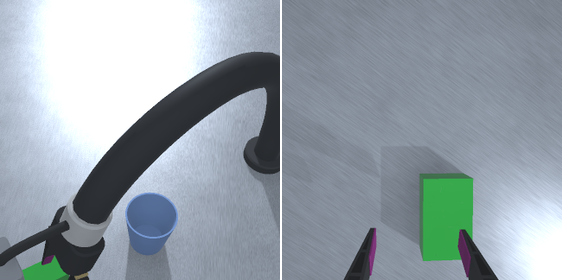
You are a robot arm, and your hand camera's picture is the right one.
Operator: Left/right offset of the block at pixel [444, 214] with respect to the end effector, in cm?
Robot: Right 2.4 centimeters
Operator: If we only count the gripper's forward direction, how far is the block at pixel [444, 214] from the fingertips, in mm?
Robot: 22 millimeters
